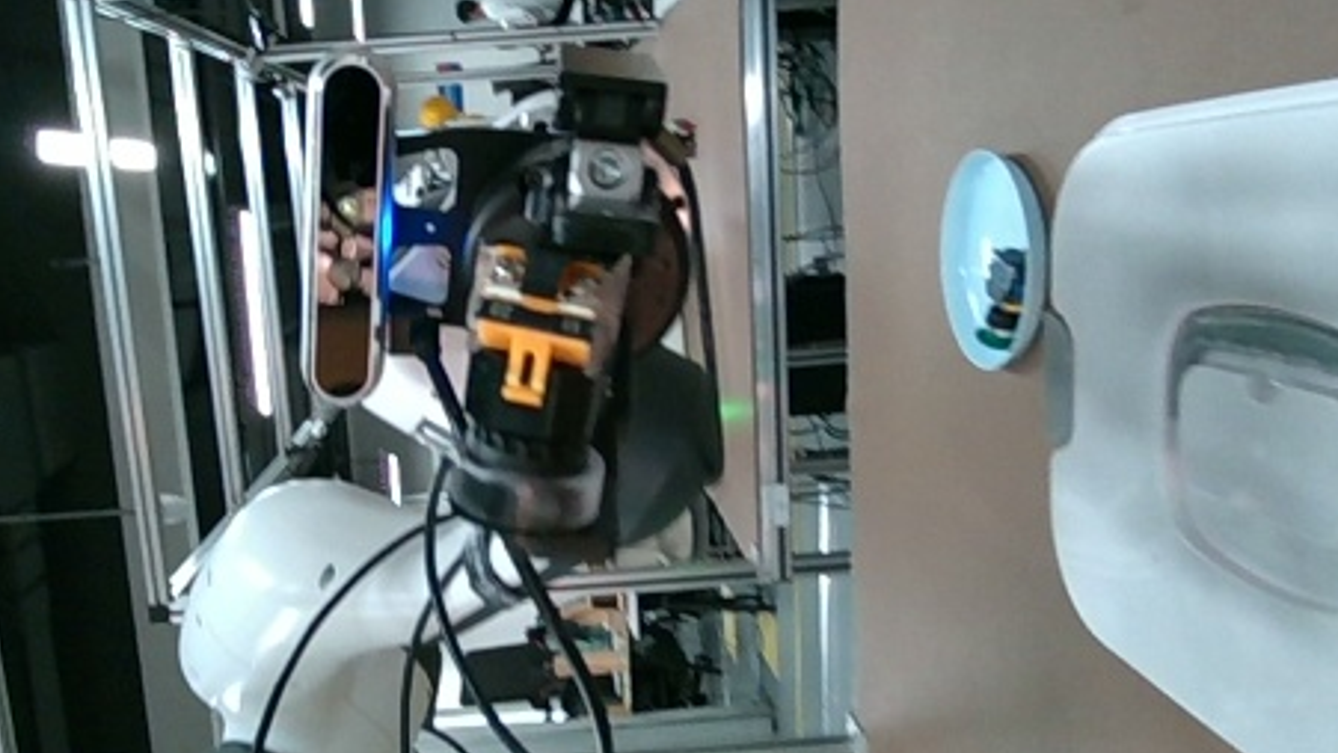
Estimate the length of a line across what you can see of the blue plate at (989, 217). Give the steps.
True size ≈ 17.8 cm
Edges: (993, 152), (993, 369)
Size in the image = 369 − 152 = 217 px
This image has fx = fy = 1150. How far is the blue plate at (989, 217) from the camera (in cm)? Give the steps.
Depth = focal length × true size / size in the image = 1150 × 17.8 / 217 = 94.3 cm
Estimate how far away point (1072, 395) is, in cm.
52.5
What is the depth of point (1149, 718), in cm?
77.2
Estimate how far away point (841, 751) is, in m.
1.498
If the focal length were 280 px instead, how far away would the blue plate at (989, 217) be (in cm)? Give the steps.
Depth = focal length × true size / size in the image = 280 × 17.8 / 217 = 23.0 cm
